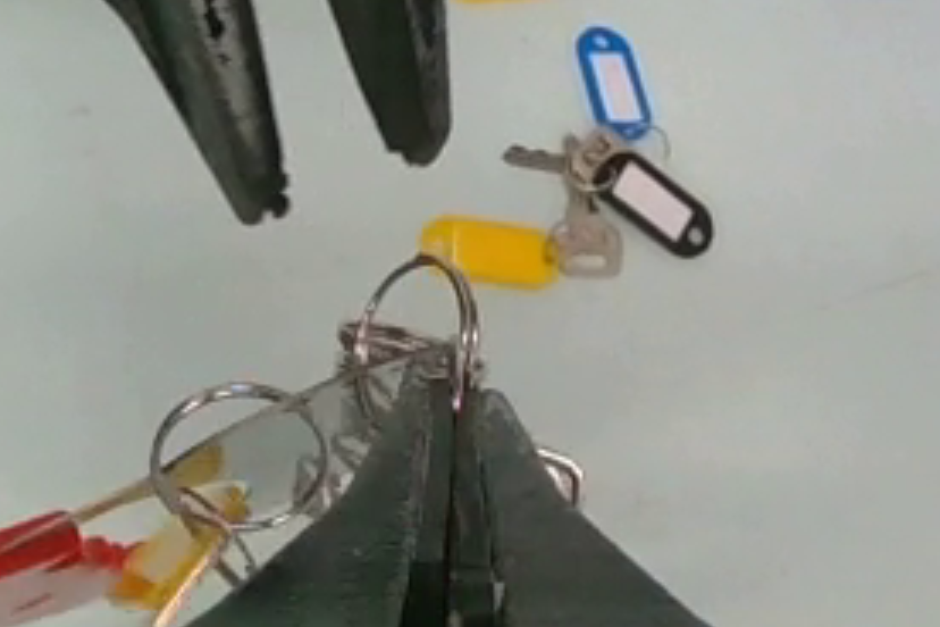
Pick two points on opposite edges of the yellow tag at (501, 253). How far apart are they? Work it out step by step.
Real size: about 4.5 cm
Edge pixels: (420, 242), (551, 261)
Size in pixels = sqrt((551 - 420)^2 + (261 - 242)^2) = 132 px
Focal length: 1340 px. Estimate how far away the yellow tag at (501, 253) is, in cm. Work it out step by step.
Depth = focal length * real size / size in pixels = 1340 * 4.5 / 132 = 45.7 cm
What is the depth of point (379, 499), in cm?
10.7
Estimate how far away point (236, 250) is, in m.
0.42
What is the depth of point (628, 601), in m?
0.09
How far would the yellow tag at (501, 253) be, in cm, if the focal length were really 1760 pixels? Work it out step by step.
Depth = focal length * real size / size in pixels = 1760 * 4.5 / 132 = 60.0 cm
